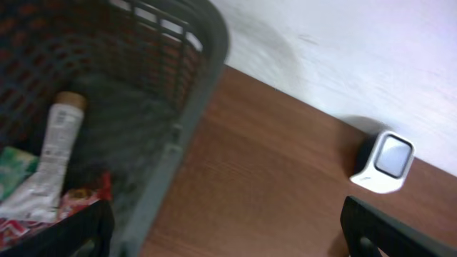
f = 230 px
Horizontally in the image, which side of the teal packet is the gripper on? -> Right
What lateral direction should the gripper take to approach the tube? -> Left
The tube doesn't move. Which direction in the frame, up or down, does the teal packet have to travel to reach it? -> Down
